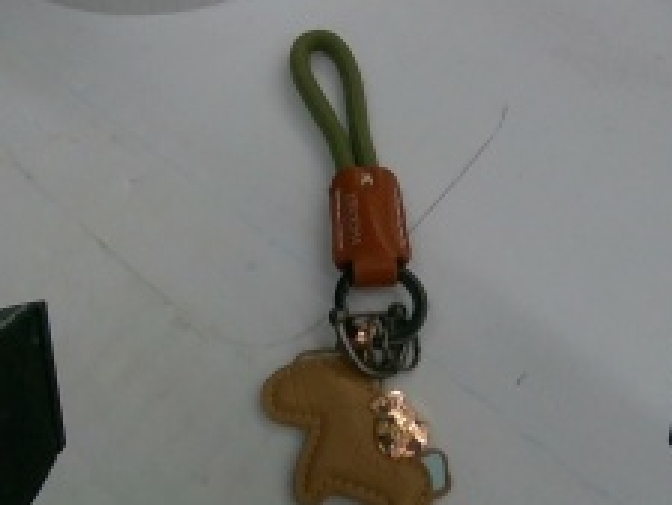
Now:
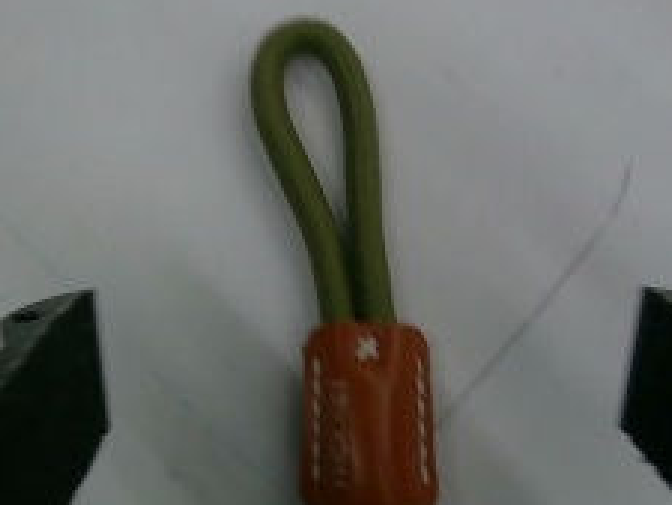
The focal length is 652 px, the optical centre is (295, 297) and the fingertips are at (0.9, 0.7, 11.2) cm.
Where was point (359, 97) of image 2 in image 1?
[352, 66]
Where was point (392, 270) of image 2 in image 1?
[376, 157]
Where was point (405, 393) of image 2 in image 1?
[389, 200]
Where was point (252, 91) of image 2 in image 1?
[290, 66]
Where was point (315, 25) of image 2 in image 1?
[324, 32]
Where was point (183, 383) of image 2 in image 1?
[255, 218]
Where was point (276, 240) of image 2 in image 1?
[307, 143]
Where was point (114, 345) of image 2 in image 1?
[212, 200]
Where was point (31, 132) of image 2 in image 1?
[153, 93]
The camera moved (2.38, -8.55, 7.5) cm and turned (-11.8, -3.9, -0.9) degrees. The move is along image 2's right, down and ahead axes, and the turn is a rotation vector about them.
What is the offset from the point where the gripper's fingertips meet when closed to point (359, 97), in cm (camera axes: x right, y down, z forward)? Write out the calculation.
Same point in image 1: (352, 66)
Lens distortion: small
With the camera's turn undone = (352, 66) rotated by (11.8, 3.9, 0.9) degrees = (411, -101)
Shift in y = -101 - 97 = -198 px
Pixels from centre = -101 - 297 = -398 px
Depth = (focal length × move down - pixels from centre × move ahead) / shift = (652 × (-8.55) - (-398) × 7.5) / (-198) = (-5574.6 - (-2985)) / (-198) = -2589.6 / (-198) = 13.1 cm
Right of the camera = (x - centre x) × depth / focal length = (359 - 295) × 13.1 / 652 = 1.3 cm
Down from the camera = (y - centre y) × depth / focal length = (97 - 297) × 13.1 / 652 = -4.0 cm
Offset = (right, down, depth) - fingertips = (1.3, -4.0, 13.1) - (0.9, 0.7, 11.2) = (0.4, -4.7, 1.9) cm
If I closed now, would that point be between the fingertips? no
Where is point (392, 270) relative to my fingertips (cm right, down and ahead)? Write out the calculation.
Same point in image 1: (376, 157)
Lens distortion: small
With the camera's turn undone = (376, 157) rotated by (11.8, 3.9, 0.9) degrees = (432, 7)
Shift in y = 7 - 270 = -263 px
Pixels from centre = 7 - 297 = -290 px
Depth = (focal length × move down - pixels from centre × move ahead) / shift = (652 × (-8.55) - (-290) × 7.5) / (-263) = (-5574.6 - (-2175)) / (-263) = -3399.6 / (-263) = 12.9 cm
Right of the camera = (x - centre x) × depth / focal length = (392 - 295) × 12.9 / 652 = 1.9 cm
Down from the camera = (y - centre y) × depth / focal length = (270 - 297) × 12.9 / 652 = -0.5 cm
Offset = (right, down, depth) - fingertips = (1.9, -0.5, 12.9) - (0.9, 0.7, 11.2) = (1.0, -1.2, 1.7) cm
If I closed now, would that point be between the fingertips? no
